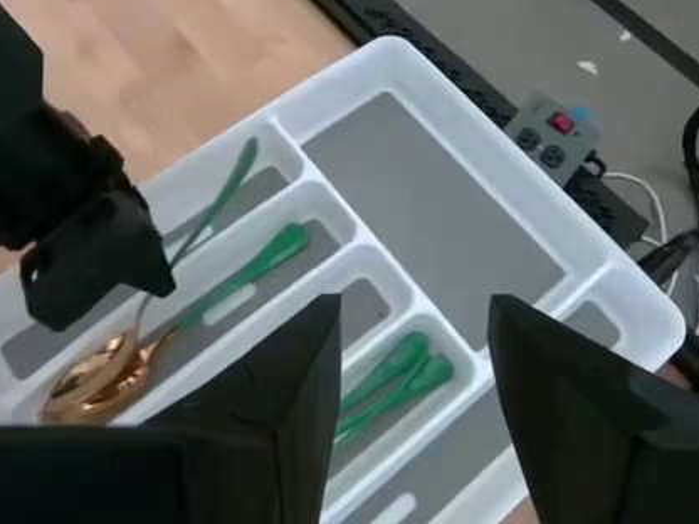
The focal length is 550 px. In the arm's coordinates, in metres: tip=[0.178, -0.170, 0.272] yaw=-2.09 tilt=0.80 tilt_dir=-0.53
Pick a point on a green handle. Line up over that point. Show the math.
Green handle: at (288, 244)
Going straight down, the gripper lands at: (374, 428)
Offset right in the picture ≈ -0.063 m
Offset up in the picture ≈ 0.126 m
Picture right, in the arm's axes = (cos(yaw), sin(yaw)) = (cos(-2.09), sin(-2.09)) = (-0.496, -0.868)
Picture up, in the arm's axes = (-sin(yaw), cos(yaw)) = (0.868, -0.496)
Move = offset right · picture right + offset up · picture up = -0.063 · (-0.496, -0.868) + 0.126 · (0.868, -0.496) = (0.141, -0.008) m
Goal = tip + move = (0.178, -0.170) + (0.141, -0.008) = (0.319, -0.178) m
Length of the move = √(0.141² + (-0.008)²) = 0.141 m
Lined up to begin with (within 0.02 m)? 0.141 ≥ 0.02, so no
